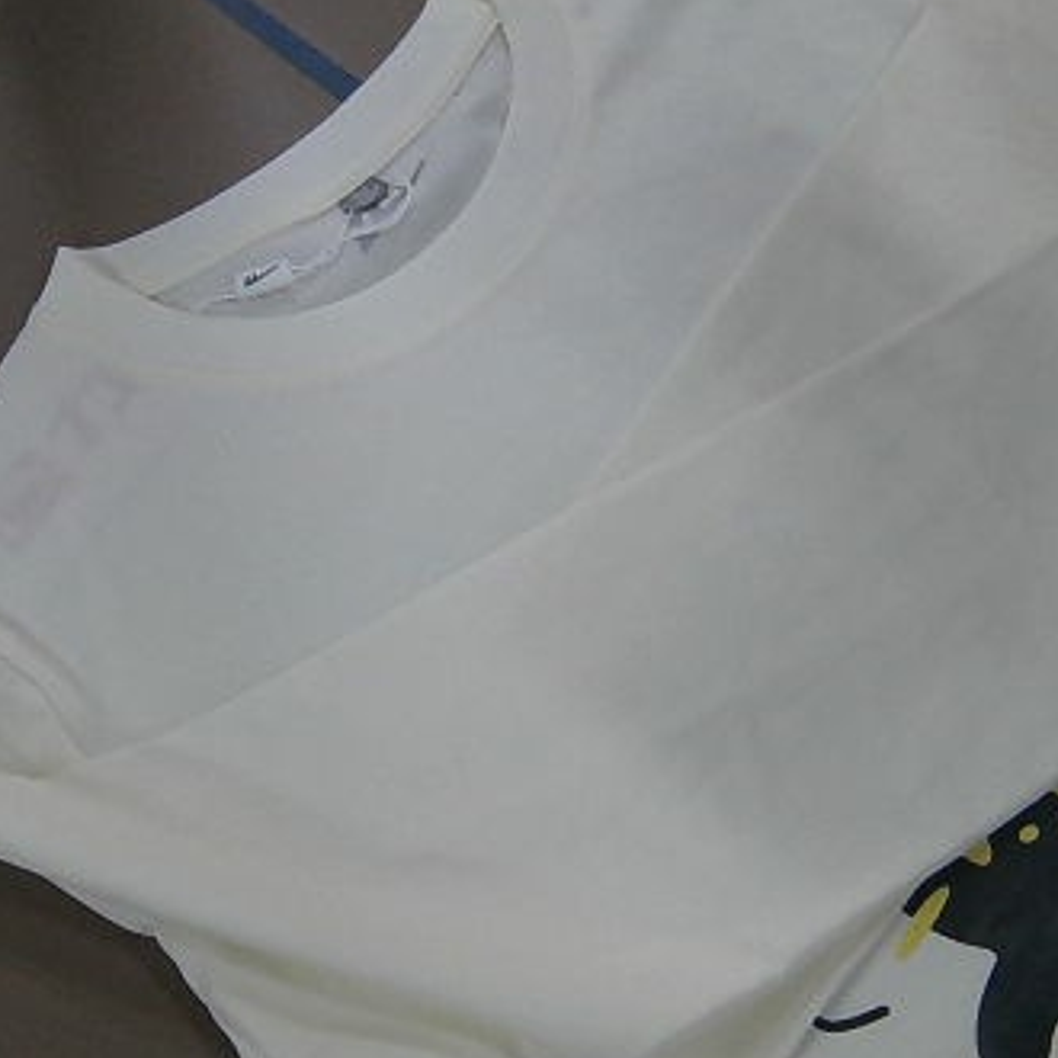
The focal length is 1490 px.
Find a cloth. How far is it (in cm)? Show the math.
Location: (504, 613)
Edges: (241, 188), (959, 851)
Apparent size = √((959 − 241)² + (851 − 188)²) = 977 px
Actual size ≈ 29.8 cm
Distance from the camera = focal length × actual size ÷ apparent size = 1490 × 29.8 ÷ 977 = 45.4 cm
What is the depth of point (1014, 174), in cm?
45.2
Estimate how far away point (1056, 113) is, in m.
0.458
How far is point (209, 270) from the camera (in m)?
0.471
